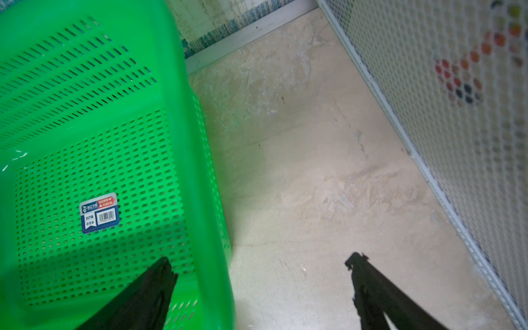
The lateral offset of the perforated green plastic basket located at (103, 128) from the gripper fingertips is 19.5 cm to the left.
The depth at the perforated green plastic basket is 22.7 cm.
